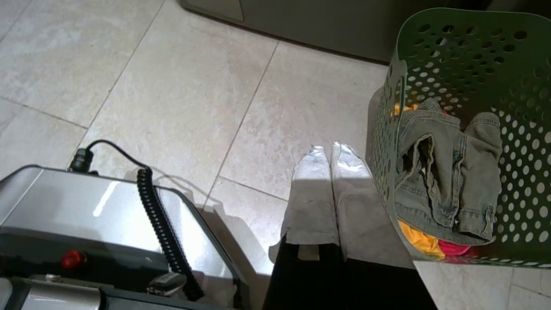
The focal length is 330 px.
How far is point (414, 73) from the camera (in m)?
0.652
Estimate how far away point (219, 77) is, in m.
0.844
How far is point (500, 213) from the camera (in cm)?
63.0
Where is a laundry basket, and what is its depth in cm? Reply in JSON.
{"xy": [491, 61], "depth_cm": 61.1}
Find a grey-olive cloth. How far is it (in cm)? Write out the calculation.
Location: (447, 189)
Edge pixels: (445, 240), (451, 116)
Size in the image = sqrt((451 - 445)^2 + (240 - 116)^2) = 124 px
Real size ≈ 25.0 cm
Depth = focal length * real size / size in the image = 330 * 25.0 / 124 = 66.5 cm
